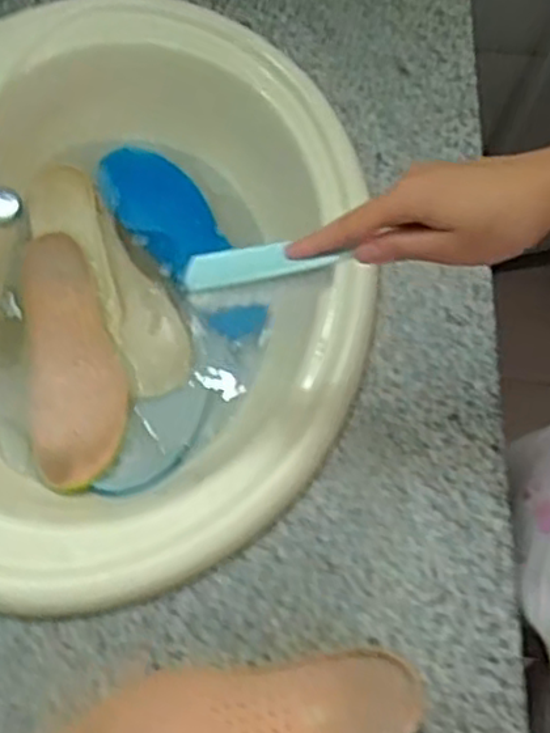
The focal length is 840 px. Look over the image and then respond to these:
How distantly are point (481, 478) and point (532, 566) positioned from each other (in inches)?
3.05

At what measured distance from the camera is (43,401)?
70.9 centimetres

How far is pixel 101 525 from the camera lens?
609mm

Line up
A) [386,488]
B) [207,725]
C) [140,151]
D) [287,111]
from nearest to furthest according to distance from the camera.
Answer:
[207,725], [386,488], [287,111], [140,151]

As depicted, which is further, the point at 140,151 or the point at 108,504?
the point at 140,151

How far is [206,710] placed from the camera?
558 millimetres

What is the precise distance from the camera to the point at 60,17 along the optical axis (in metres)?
0.73

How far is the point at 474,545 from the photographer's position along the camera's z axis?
24.12 inches

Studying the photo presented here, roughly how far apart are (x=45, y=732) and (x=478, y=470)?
337 mm

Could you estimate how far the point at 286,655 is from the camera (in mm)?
580

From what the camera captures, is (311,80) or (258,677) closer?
(258,677)

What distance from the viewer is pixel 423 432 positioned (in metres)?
0.64

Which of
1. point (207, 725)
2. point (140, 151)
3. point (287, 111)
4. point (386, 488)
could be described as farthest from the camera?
point (140, 151)

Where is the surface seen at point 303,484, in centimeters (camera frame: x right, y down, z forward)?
(1.9, 8.2, 61.7)

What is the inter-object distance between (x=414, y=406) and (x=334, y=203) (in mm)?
183

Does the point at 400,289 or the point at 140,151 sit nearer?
the point at 400,289

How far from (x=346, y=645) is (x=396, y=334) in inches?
8.86

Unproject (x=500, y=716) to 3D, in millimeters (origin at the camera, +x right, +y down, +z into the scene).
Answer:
(141, 218, 577)

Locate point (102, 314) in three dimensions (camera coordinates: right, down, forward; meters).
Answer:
(-0.152, -0.046, 0.735)

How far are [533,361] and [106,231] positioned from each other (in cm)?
93.7

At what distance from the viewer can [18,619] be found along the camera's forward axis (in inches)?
22.69

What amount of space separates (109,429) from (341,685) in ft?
0.88

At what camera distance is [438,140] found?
0.72m
